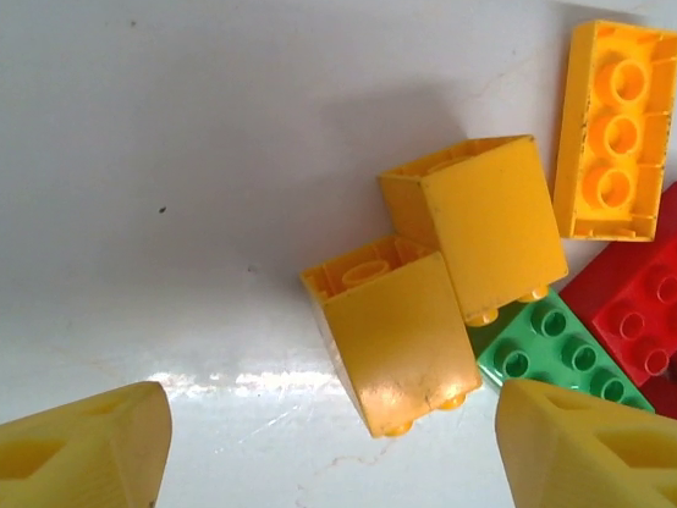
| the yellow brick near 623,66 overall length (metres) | 0.063 |
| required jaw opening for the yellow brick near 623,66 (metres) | 0.032 |
